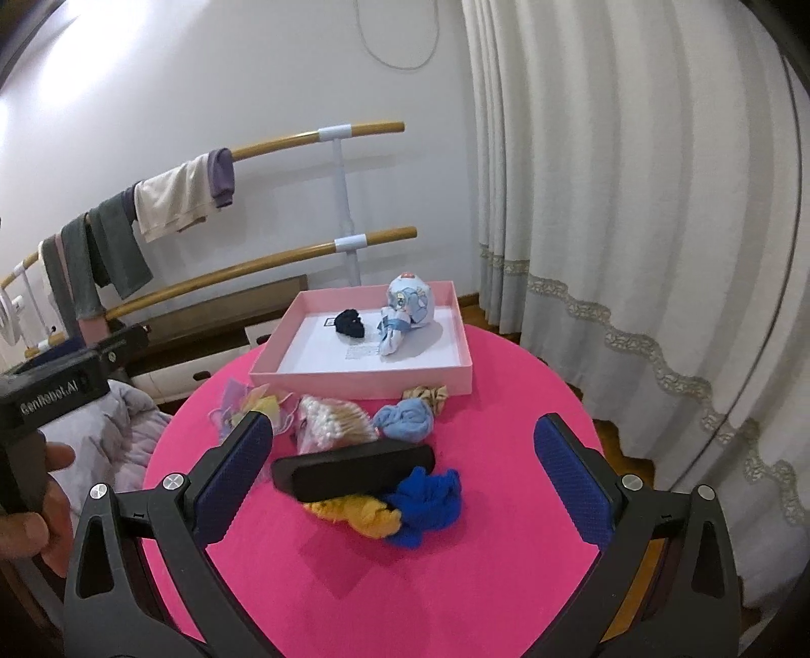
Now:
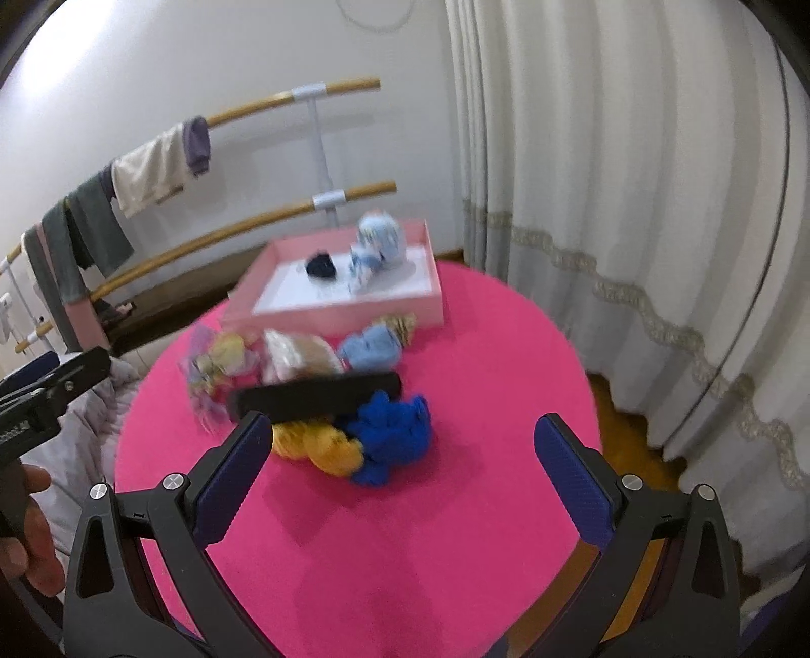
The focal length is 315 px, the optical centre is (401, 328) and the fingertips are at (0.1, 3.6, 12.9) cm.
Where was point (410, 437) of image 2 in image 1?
[444, 507]
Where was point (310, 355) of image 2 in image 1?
[347, 424]
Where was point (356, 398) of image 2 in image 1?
[396, 473]
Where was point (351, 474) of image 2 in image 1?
[386, 537]
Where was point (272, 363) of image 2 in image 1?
[309, 428]
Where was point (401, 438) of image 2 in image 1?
[436, 508]
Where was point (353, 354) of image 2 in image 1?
[388, 424]
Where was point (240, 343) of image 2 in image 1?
[274, 402]
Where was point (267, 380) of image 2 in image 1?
[304, 446]
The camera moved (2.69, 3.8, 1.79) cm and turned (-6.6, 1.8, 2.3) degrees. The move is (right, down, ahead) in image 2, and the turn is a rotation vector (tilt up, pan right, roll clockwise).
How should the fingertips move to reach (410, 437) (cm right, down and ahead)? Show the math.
Same point in image 1: (444, 507)
Lens distortion: too large to triangulate
Depth ≈ 22.6 cm
Right of the camera ≈ 0.7 cm
Down from the camera ≈ 8.2 cm
Offset = (right, down, depth) - fingertips = (0.7, 8.2, 22.6) - (0.1, 3.6, 12.9) = (0.6, 4.6, 9.7) cm
Is that point where the fingertips would close? no
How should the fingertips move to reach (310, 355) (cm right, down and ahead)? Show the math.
Same point in image 1: (347, 424)
Lens distortion: too large to triangulate
Depth ≈ 29.8 cm
Right of the camera ≈ -8.9 cm
Down from the camera ≈ 2.6 cm
Offset = (right, down, depth) - fingertips = (-8.9, 2.6, 29.8) - (0.1, 3.6, 12.9) = (-9.0, -1.0, 16.9) cm
Is that point where the fingertips would close? no
